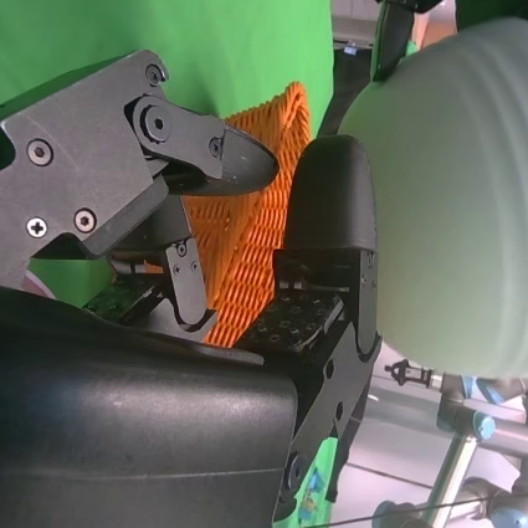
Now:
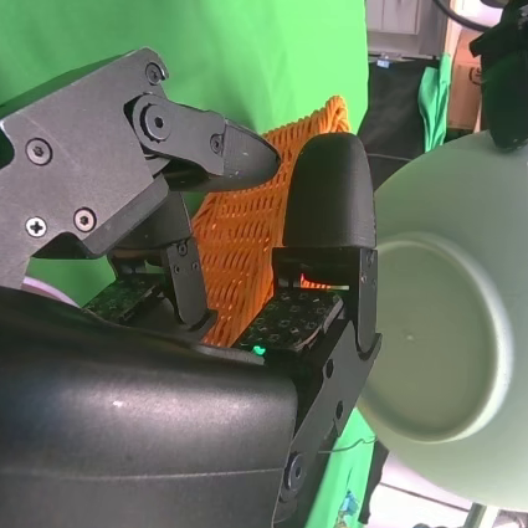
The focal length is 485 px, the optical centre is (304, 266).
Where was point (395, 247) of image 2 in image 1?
hidden
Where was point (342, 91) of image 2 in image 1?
[301, 76]
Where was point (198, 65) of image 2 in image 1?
[160, 50]
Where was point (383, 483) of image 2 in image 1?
[350, 464]
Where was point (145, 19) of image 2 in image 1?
[106, 3]
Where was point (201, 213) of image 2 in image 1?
hidden
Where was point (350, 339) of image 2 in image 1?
on the gripper
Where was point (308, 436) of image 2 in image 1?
on the gripper
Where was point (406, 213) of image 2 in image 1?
hidden
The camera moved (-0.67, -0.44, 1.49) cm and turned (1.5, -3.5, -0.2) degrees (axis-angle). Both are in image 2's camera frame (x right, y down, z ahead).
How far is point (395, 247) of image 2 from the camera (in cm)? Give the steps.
Match in image 1: hidden, so can't triangulate
Estimated depth: about 20.4 cm
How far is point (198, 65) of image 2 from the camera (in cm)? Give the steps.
Match in image 1: (160, 50)
Lens distortion: small
With the camera's turn undone = (160, 50) rotated by (-1.5, 3.5, 0.2) degrees = (194, 68)
Parallax in x = 194 - 198 = -4 px, too small to triangulate
Estimated depth: about 33.4 cm
